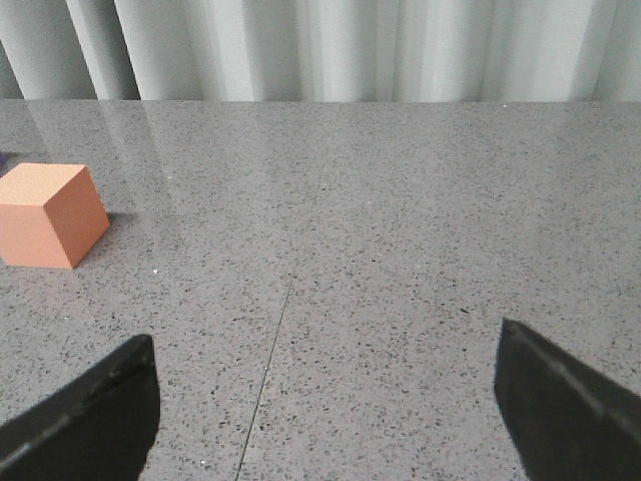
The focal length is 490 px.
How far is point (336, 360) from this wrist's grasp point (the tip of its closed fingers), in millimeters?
199

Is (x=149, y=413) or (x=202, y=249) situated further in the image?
(x=202, y=249)

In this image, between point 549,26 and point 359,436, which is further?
point 549,26

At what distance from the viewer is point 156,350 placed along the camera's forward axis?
322mm

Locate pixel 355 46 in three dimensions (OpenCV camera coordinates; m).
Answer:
(0.046, -0.221, 0.601)

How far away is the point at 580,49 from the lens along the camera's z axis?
0.574 m

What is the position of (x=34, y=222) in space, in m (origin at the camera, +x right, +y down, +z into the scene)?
(-0.210, -0.004, 0.370)

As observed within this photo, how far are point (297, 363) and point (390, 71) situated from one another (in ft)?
1.481

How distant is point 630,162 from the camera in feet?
1.585

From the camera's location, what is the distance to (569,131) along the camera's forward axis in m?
0.542

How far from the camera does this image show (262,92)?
65.3 cm

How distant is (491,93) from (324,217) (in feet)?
1.157

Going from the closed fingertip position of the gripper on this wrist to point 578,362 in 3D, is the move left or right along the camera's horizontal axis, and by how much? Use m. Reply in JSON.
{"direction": "right", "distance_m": 0.046}

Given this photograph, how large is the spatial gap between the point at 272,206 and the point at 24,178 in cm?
20.0

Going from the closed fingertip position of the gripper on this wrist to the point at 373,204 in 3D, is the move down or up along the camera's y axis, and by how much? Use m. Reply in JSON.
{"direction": "up", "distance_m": 0.054}

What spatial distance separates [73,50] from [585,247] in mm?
681

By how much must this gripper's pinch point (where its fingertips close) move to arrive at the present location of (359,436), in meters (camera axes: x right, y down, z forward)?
(0.020, 0.080, 0.151)

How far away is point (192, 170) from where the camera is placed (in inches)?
20.19

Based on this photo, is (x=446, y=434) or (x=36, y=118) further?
(x=36, y=118)

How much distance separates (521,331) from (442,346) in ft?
0.707

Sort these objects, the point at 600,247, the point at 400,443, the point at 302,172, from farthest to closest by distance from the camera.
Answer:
1. the point at 302,172
2. the point at 600,247
3. the point at 400,443

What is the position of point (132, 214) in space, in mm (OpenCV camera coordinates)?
(-169, -13, 453)

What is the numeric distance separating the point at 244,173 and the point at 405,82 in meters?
0.271

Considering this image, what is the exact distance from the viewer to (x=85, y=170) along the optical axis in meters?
0.404

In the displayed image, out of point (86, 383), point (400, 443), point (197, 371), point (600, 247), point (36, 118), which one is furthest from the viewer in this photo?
point (36, 118)

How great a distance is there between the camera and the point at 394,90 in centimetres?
65.6

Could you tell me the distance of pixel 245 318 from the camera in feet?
1.119
